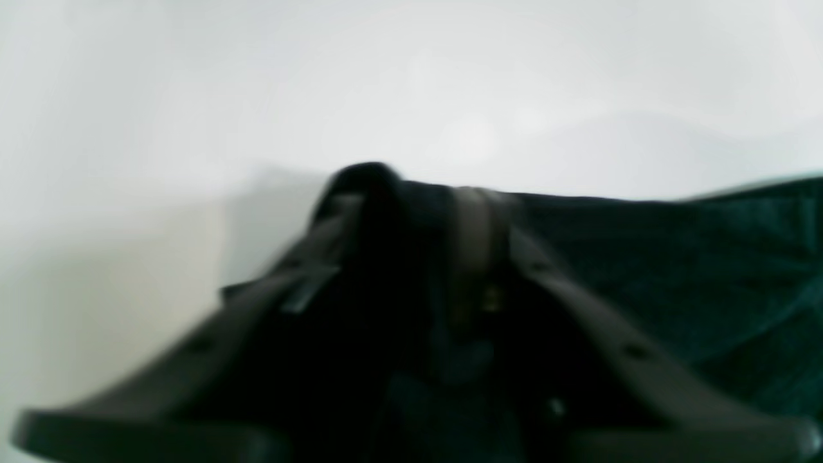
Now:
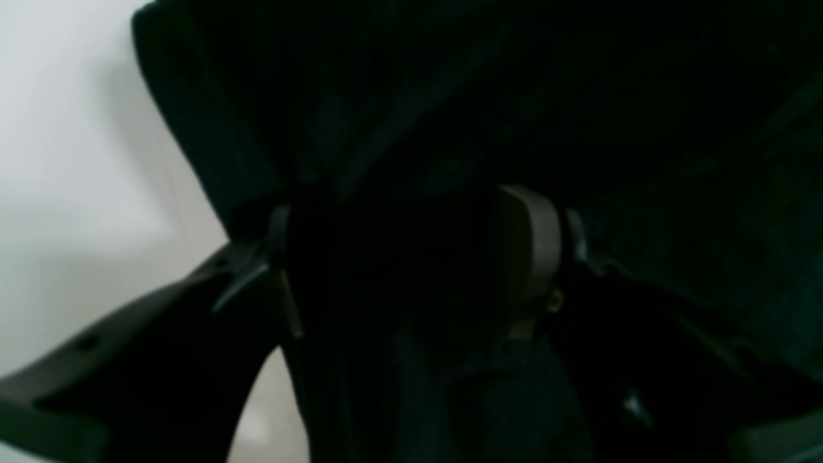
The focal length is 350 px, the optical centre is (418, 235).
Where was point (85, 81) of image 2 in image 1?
[128, 347]
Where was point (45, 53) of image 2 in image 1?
[78, 313]
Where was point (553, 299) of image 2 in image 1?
moved
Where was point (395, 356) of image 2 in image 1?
out of view
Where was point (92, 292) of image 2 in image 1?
out of view
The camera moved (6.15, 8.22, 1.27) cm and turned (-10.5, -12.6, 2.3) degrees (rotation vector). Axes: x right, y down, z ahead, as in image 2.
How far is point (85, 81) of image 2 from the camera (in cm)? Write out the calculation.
Match in image 1: (128, 347)
Lens distortion: small
Corrected for the turn = (128, 347) rotated by (10.5, 12.6, -2.3) degrees = (250, 277)
Shift in y = 277 - 81 = 196 px
Pixels from centre = 277 - 235 = 42 px
Depth = (focal length · move down - pixels from centre · move ahead) / shift = (350 · 8.22 - 42 · 1.27) / 196 = (2877 - 53.34) / 196 = 2823.66 / 196 = 14.4 cm
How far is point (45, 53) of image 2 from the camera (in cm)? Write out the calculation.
Match in image 1: (78, 313)
Lens distortion: too large to triangulate
Depth by eye ≈ 14.0 cm
